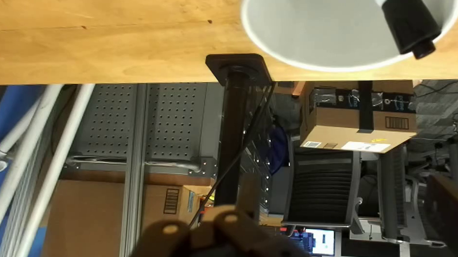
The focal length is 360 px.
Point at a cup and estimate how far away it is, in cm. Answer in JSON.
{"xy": [324, 17], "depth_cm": 18.7}
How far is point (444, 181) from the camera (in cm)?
14.7
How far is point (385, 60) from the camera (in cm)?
18.4
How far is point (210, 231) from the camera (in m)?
0.117
